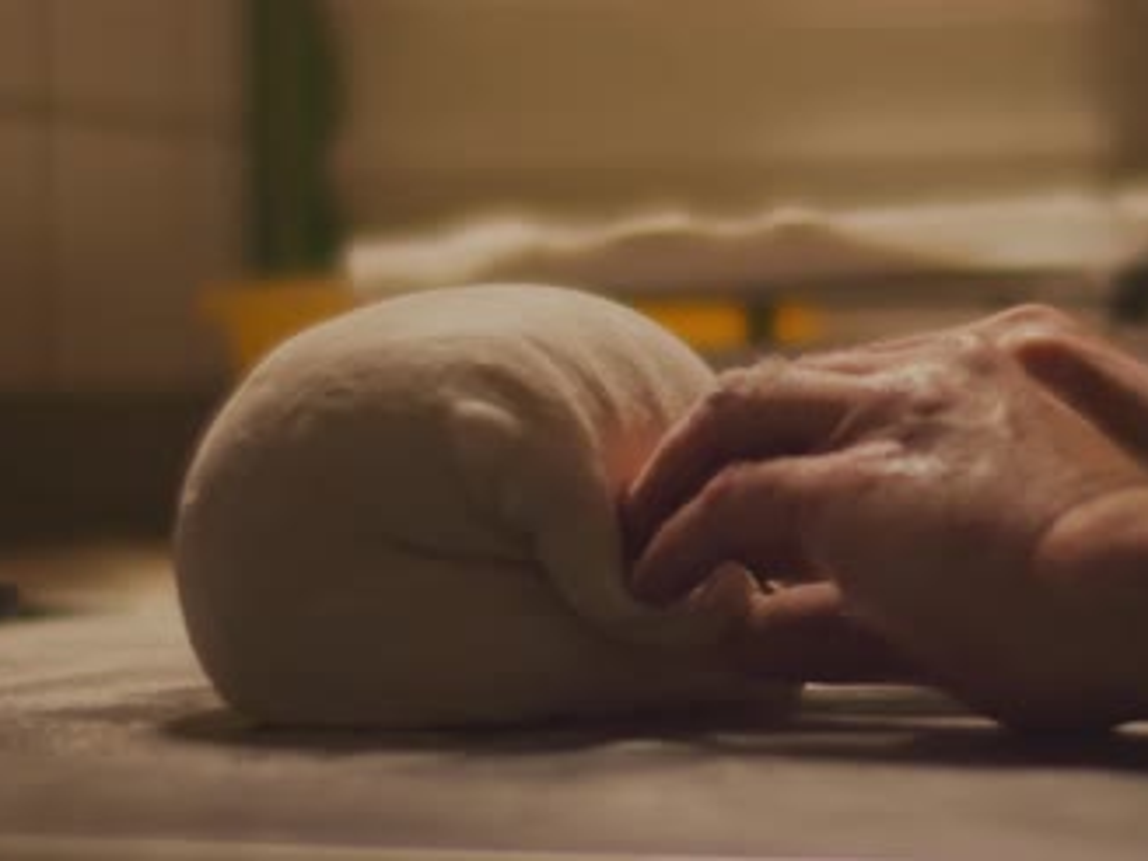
| the white dough width | 160 mm. |
| the white dough range from camera | 1046 mm. |
